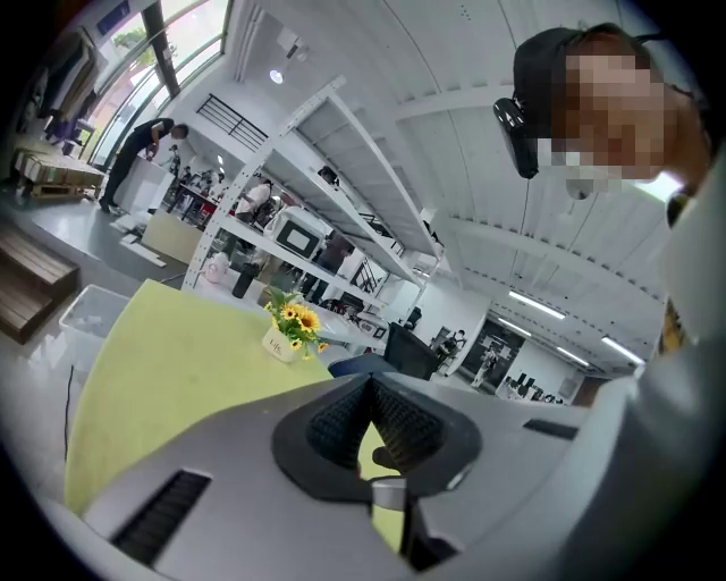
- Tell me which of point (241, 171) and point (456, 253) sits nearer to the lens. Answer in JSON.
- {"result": "point (241, 171)"}
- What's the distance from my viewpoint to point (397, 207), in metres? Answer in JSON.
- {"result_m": 1.45}
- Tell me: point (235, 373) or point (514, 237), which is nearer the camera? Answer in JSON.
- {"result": "point (235, 373)"}
